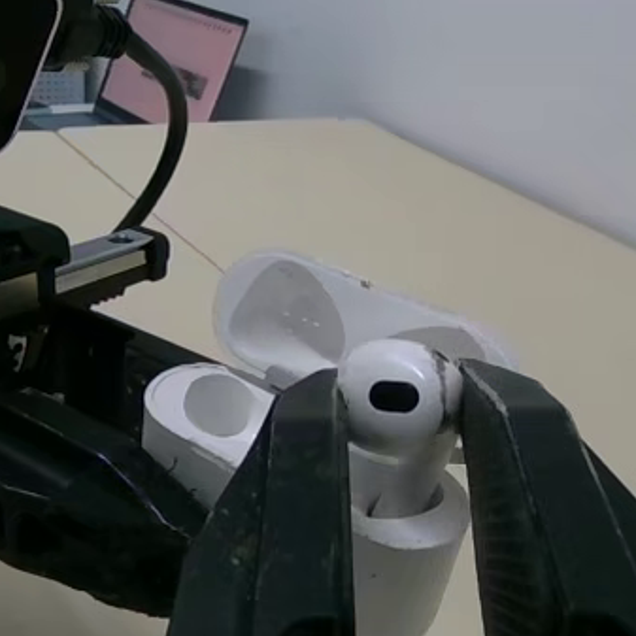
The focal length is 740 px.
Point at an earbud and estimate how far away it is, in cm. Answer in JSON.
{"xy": [402, 389], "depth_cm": 9.5}
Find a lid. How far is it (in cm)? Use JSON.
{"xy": [289, 312], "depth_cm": 15.6}
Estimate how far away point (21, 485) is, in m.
0.102
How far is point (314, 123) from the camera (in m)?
0.892
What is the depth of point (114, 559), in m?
0.099
